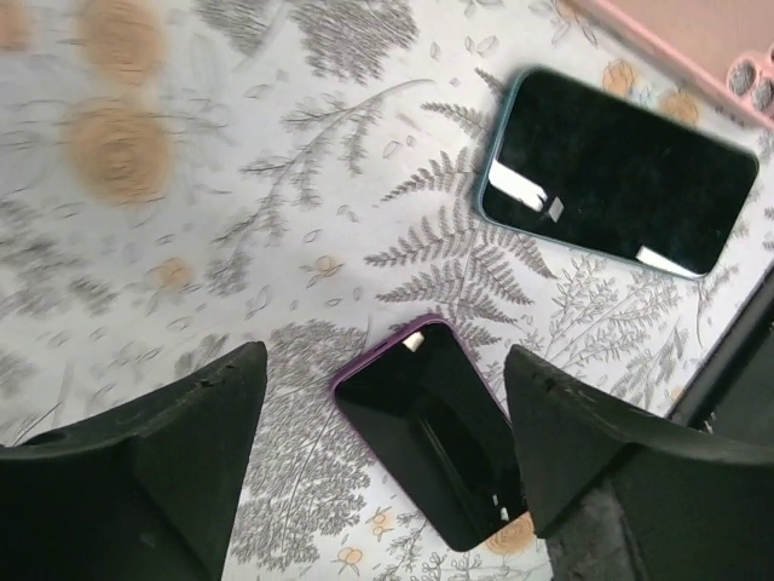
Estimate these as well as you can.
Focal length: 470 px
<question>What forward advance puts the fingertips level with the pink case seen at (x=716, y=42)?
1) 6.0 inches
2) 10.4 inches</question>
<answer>1)</answer>
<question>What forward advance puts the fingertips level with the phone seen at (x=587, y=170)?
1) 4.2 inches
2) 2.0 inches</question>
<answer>1)</answer>
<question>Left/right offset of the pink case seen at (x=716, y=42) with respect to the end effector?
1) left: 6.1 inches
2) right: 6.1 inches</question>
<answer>2)</answer>
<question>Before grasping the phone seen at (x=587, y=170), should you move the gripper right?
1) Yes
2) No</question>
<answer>1)</answer>
